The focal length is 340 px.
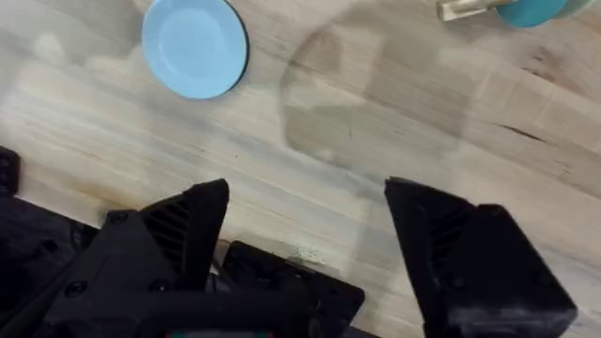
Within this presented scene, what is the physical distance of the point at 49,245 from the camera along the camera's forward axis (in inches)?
62.51

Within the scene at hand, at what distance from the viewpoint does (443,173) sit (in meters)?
0.407

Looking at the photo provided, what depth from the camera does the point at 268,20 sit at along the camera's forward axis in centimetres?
36.1

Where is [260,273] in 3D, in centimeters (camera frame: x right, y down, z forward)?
(-6.1, 15.1, 47.2)

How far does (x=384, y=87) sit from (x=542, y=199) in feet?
0.772

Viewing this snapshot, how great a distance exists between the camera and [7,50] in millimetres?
398

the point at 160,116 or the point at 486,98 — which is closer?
the point at 486,98

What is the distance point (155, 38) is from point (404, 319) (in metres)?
0.490

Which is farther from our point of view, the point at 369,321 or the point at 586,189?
the point at 369,321

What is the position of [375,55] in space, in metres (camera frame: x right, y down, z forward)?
(0.075, -0.115, 0.365)

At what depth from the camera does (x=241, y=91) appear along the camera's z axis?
1.285 feet

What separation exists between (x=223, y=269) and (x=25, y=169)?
0.968ft

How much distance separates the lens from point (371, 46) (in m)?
0.361

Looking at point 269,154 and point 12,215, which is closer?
point 269,154

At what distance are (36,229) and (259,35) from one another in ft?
5.669

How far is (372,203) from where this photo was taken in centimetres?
43.1

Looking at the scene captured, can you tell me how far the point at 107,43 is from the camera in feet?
1.261
